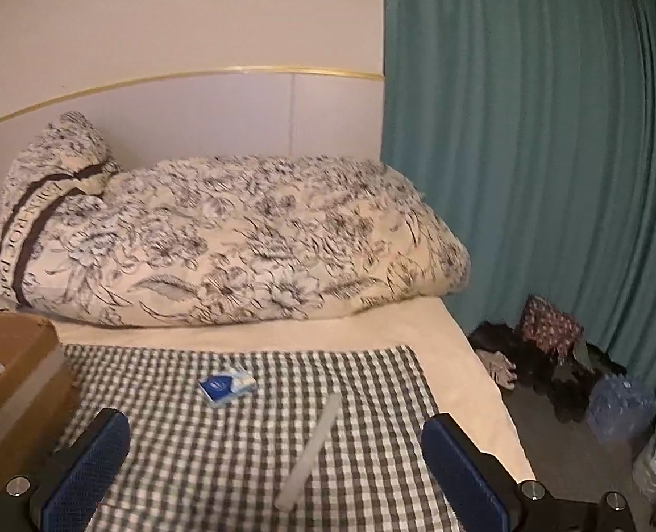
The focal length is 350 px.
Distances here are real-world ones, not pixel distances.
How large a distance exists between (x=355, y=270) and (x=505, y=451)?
0.437 meters

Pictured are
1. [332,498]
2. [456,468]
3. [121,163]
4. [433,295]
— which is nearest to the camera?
[456,468]

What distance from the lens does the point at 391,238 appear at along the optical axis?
75.6 cm

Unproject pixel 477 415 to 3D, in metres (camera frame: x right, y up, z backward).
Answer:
(0.228, -0.209, -0.449)

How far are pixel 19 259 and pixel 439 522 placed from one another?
859 millimetres

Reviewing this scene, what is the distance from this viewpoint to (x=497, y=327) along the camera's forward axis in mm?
1685

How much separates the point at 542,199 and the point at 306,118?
3.691ft

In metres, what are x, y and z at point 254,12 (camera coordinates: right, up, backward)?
(-0.224, 0.958, -1.035)

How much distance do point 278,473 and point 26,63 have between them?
1875 mm

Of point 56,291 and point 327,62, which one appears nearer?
point 56,291

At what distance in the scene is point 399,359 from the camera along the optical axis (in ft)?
1.793

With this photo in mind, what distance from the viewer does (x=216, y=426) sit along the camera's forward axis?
0.422m

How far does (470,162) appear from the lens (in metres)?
1.341

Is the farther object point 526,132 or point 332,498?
point 526,132

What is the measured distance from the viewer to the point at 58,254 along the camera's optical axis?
55.1 centimetres

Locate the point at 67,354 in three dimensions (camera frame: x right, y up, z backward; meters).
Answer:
(-0.478, -0.152, -0.504)

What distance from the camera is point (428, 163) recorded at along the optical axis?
134.3cm

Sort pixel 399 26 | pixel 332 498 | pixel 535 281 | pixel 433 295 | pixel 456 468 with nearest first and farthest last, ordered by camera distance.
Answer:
1. pixel 456 468
2. pixel 332 498
3. pixel 433 295
4. pixel 399 26
5. pixel 535 281

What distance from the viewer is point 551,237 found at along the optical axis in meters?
1.507

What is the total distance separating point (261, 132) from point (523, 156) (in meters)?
1.114

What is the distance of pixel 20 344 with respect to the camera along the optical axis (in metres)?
0.371

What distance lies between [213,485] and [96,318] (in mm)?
432

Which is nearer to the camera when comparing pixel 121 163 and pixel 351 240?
pixel 351 240
